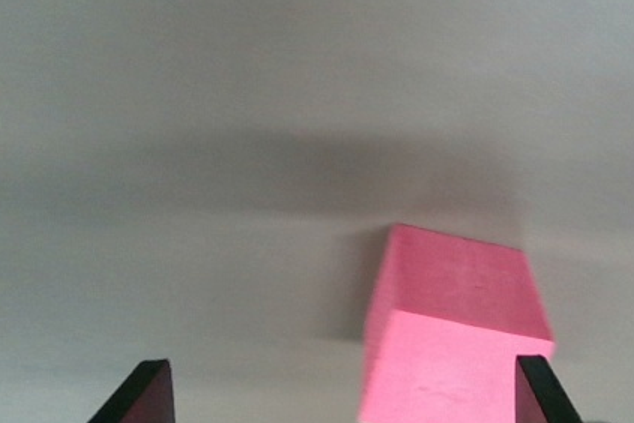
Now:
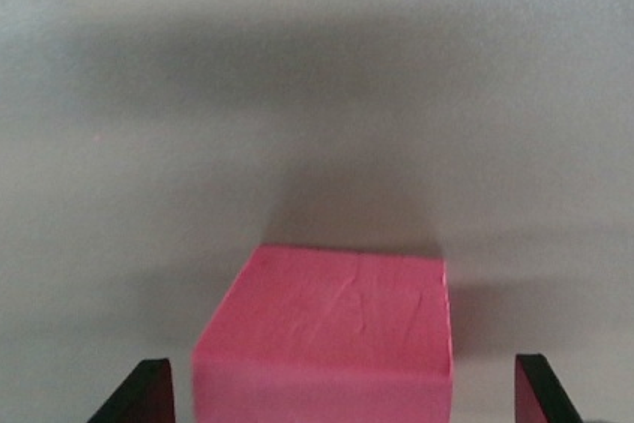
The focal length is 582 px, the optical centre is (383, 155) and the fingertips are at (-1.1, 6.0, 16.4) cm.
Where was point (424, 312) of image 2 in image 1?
[526, 294]
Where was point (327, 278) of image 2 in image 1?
[453, 257]
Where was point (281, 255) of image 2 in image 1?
[414, 234]
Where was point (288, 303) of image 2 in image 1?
[436, 274]
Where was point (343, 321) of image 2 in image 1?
[476, 291]
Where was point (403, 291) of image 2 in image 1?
[508, 276]
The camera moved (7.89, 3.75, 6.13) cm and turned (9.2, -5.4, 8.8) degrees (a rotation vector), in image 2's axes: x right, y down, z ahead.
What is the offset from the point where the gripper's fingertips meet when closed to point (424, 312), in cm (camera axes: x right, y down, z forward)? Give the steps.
Same point in image 1: (526, 294)
Lens distortion: small
Corrected for the turn = (526, 294) rotated by (-9.2, 5.4, -8.8) degrees = (624, 373)
Parallax in x = 624 - 424 = 200 px
Pixels from centre = 624 - 383 = 241 px
Depth = (focal length * move right - pixels from centre * move ahead) / parallax = (582 * 7.89 - 241 * 6.13) / 200 = (4591.98 - 1477.33) / 200 = 3114.65 / 200 = 15.6 cm
Right of the camera = (x - centre x) * depth / focal length = (424 - 383) * 15.6 / 582 = 1.1 cm
Down from the camera = (y - centre y) * depth / focal length = (312 - 155) * 15.6 / 582 = 4.2 cm
From the fingertips = (right, down, depth) - fingertips = (1.1, 4.2, 15.6) - (-1.1, 6.0, 16.4) = (2.2, -1.8, -0.8) cm
If I closed now, would that point be between the fingertips? maybe
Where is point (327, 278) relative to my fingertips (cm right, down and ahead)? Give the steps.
Same point in image 1: (453, 257)
Lens distortion: small
Corrected for the turn = (453, 257) rotated by (-9.2, 5.4, -8.8) degrees = (537, 342)
Parallax in x = 537 - 327 = 210 px
Pixels from centre = 537 - 383 = 154 px
Depth = (focal length * move right - pixels from centre * move ahead) / parallax = (582 * 7.89 - 154 * 6.13) / 210 = (4591.98 - 944.02) / 210 = 3647.96 / 210 = 17.4 cm
Right of the camera = (x - centre x) * depth / focal length = (327 - 383) * 17.4 / 582 = -1.7 cm
Down from the camera = (y - centre y) * depth / focal length = (278 - 155) * 17.4 / 582 = 3.7 cm
From the fingertips = (right, down, depth) - fingertips = (-1.7, 3.7, 17.4) - (-1.1, 6.0, 16.4) = (-0.6, -2.3, 1.0) cm
If I closed now, would that point be between the fingertips? no
